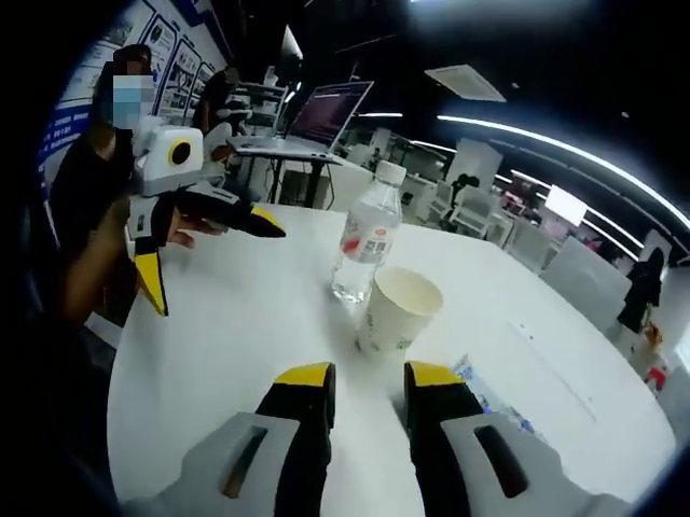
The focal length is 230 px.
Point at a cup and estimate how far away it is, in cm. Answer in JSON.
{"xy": [397, 312], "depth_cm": 18.2}
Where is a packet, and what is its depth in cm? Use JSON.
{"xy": [491, 393], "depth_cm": 20.1}
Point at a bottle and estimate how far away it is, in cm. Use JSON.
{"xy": [364, 242], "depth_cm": 24.7}
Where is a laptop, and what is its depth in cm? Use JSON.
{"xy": [323, 119], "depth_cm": 57.0}
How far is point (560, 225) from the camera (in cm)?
221.6
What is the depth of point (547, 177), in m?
3.52
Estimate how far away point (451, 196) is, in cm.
301.0
